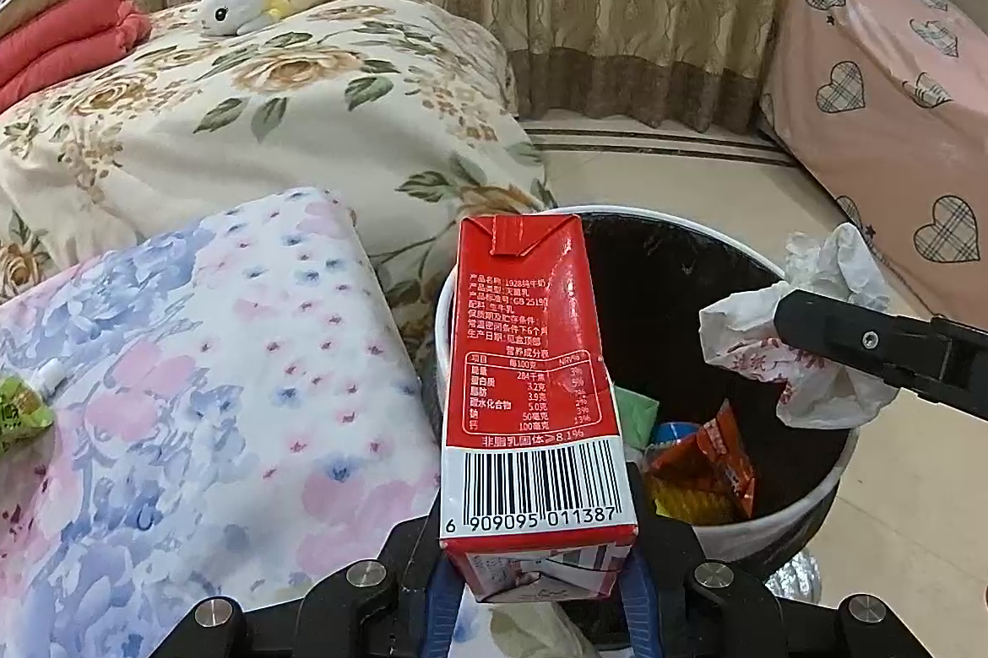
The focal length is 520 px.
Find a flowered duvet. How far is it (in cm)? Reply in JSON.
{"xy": [242, 130], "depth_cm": 53.7}
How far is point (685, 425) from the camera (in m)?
0.305
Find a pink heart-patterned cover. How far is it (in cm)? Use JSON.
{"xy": [935, 130], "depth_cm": 97.6}
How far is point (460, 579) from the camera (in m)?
0.093
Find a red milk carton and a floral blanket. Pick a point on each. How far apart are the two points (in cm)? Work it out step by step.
Red milk carton: at (534, 391), depth ≈ 9.6 cm
Floral blanket: at (141, 434), depth ≈ 19.9 cm
Gap in the image plane ≈ 19.7 cm
Depth gap = 19.9 − 9.6 = 10.3 cm
Total distance = √(gap in the image plane² + depth gap²) = √(19.7² + 10.3²) = 22.2 cm
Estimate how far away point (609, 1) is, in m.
1.451
